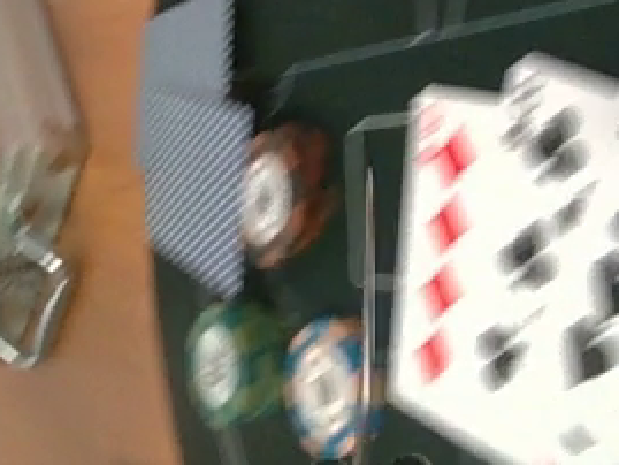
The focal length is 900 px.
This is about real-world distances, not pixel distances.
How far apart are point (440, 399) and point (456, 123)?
7.1 centimetres

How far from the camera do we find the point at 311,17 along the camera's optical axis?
27.6 centimetres

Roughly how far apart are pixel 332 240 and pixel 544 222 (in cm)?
8.7

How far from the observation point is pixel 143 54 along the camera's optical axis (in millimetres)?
372

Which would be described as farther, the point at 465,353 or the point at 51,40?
the point at 51,40

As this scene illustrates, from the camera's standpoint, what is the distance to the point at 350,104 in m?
0.262

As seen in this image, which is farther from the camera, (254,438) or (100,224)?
(100,224)

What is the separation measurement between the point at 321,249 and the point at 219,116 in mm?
61

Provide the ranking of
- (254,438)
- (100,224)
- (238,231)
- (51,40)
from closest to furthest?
(238,231), (254,438), (100,224), (51,40)

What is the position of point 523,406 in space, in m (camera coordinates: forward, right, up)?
(0.209, 0.050, -0.040)

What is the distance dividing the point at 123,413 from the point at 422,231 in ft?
0.820

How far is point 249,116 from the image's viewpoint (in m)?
0.289

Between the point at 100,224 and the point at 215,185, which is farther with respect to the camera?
the point at 100,224

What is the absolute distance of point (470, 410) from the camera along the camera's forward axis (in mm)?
225

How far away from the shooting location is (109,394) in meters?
0.454

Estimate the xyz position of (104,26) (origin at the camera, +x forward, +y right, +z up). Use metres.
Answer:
(0.435, -0.098, 0.099)

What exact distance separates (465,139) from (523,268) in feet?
0.117

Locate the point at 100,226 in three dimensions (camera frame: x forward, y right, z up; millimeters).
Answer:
(456, -103, 3)

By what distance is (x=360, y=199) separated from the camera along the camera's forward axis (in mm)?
260

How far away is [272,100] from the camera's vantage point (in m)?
0.299

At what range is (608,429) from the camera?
0.188 m

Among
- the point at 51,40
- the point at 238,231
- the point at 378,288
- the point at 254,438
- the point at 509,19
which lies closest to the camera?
the point at 509,19
